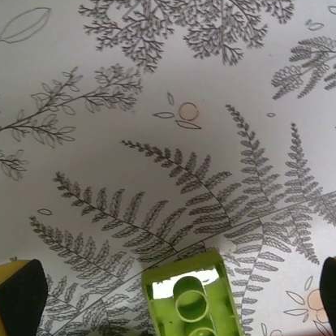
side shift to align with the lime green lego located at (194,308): right 0.005 m
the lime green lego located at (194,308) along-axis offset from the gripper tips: 0.015 m
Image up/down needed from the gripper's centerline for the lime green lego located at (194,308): down
